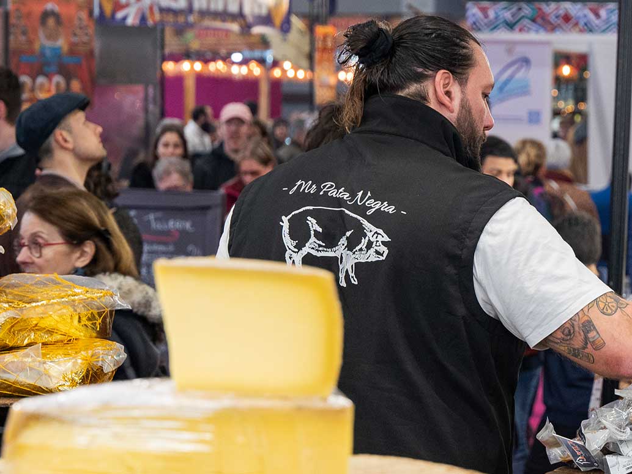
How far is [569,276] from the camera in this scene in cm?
172

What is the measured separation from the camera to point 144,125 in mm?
10583

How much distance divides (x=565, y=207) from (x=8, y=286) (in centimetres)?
378

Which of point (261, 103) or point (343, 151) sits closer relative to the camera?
point (343, 151)

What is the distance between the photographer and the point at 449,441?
193cm

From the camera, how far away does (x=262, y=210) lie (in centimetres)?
208

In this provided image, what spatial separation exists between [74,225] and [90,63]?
6.72 metres

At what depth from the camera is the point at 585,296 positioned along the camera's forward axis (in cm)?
170

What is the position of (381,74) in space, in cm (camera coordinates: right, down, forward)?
(13, -32, 213)

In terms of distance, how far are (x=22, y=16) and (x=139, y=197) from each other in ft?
11.2

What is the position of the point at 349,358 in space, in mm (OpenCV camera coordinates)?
(60, 219, 1949)

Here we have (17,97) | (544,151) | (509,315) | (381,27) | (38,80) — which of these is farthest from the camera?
(38,80)

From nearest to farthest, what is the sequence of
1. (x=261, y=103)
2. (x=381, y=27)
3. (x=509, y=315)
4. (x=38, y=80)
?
(x=509, y=315)
(x=381, y=27)
(x=38, y=80)
(x=261, y=103)

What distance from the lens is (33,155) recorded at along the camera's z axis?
4463mm

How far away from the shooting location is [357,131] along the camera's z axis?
2.13m

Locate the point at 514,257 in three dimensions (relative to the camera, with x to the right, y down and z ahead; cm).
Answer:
(33, 3, 177)

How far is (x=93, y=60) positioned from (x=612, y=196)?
304 inches

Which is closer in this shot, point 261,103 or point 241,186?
point 241,186

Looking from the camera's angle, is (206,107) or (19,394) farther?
(206,107)

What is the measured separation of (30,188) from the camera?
3.73 metres

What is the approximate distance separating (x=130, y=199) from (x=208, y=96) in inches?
341

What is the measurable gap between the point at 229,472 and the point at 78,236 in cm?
250

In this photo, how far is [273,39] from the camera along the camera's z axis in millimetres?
10463
